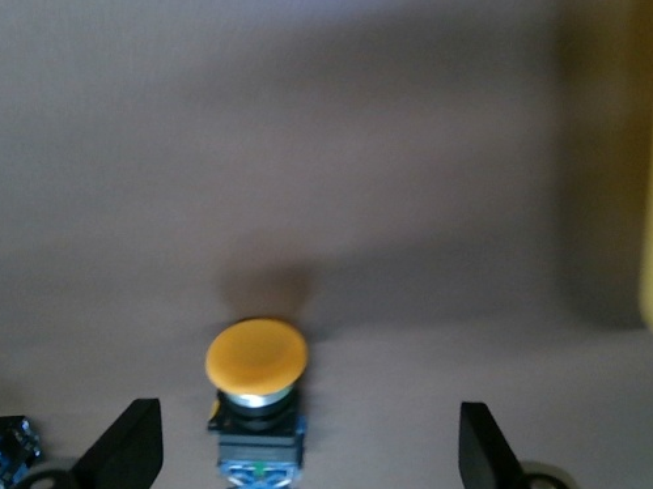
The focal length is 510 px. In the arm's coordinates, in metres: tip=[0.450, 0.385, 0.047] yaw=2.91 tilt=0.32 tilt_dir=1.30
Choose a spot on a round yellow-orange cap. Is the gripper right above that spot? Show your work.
Round yellow-orange cap: at (258, 357)
Spot straight below the gripper: (324, 316)
Gap right in the image ≈ -0.026 m
Gap up in the image ≈ -0.005 m
Image right, in the arm's axes = (cos(yaw), sin(yaw)) = (cos(2.91), sin(2.91)) = (-0.973, 0.230)
Image up, in the arm's axes = (-sin(yaw), cos(yaw)) = (-0.230, -0.973)
Move = gap right × image right + gap up × image up = -0.026 × (-0.973, 0.230) + (-0.005) × (-0.230, -0.973) = (0.026, -0.001) m
Target = tip + move = (0.450, 0.385) + (0.026, -0.001) = (0.476, 0.384) m
Distance to move = √(0.026² + (-0.001)²) = 0.026 m
Lined up (within 0.02 m)? 0.026 ≥ 0.02, so no
